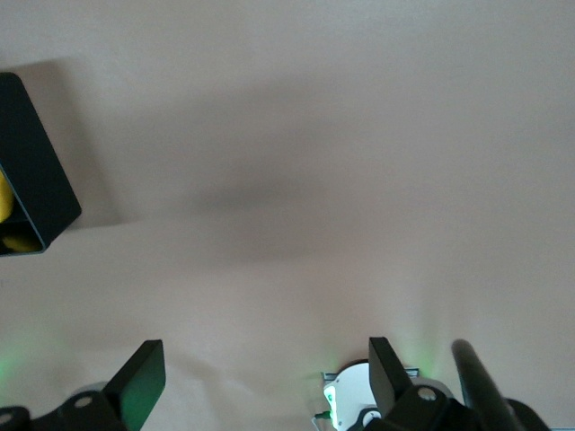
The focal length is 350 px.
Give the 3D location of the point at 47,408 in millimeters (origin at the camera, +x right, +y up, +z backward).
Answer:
(-601, -474, -854)

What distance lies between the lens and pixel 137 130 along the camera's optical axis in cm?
49.6

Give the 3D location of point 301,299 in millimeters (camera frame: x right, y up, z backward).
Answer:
(21, -146, -614)

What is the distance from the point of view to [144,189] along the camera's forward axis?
0.54 meters

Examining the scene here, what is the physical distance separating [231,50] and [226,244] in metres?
0.29

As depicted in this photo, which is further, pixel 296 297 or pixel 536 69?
pixel 296 297

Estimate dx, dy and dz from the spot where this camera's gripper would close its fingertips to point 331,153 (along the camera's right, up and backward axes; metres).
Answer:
(0.068, 0.149, -0.321)

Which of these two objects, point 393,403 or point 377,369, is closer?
point 393,403

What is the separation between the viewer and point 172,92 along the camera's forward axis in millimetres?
466

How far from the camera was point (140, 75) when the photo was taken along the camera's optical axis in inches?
18.08

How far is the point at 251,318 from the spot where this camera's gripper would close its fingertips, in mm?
504

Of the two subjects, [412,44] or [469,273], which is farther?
[469,273]

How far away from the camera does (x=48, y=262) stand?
0.63 meters

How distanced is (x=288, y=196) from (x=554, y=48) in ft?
1.22

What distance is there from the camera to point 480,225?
20.29 inches

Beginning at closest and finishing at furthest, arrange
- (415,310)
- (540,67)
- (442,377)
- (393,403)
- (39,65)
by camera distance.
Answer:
(393,403), (540,67), (39,65), (415,310), (442,377)

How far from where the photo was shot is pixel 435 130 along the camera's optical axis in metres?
0.46

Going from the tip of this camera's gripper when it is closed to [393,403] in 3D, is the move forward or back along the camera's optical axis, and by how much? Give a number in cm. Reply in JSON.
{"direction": "back", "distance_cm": 5.0}

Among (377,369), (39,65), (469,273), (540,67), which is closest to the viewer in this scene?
(377,369)

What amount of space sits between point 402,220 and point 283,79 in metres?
0.27

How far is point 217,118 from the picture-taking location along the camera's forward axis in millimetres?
477

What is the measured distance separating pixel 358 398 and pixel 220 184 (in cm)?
44.7

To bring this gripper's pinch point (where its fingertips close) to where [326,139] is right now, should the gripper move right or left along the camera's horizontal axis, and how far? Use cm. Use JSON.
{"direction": "right", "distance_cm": 6.1}

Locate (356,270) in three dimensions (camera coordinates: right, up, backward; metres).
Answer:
(0.110, -0.089, -0.574)

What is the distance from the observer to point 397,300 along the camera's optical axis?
0.59 meters

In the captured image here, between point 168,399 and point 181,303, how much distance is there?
1.009 feet

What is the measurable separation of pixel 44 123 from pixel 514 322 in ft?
2.68
